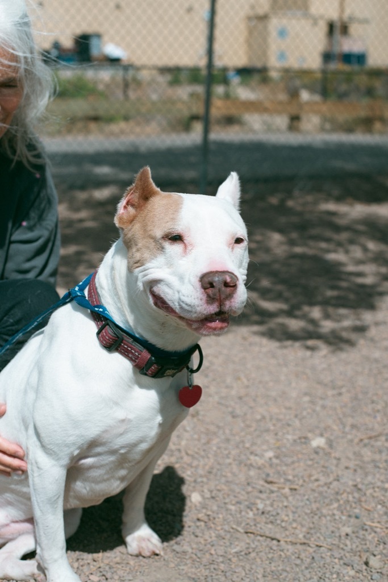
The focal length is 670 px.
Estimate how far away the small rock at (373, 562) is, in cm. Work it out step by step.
Endpoints: (364, 562), (383, 562)
True size ≈ 7.6 cm
Size in the image = 383 - 364 = 19 px
Distance = focal length * true size / size in the image = 670 * 7.6 / 19 = 268.0 cm
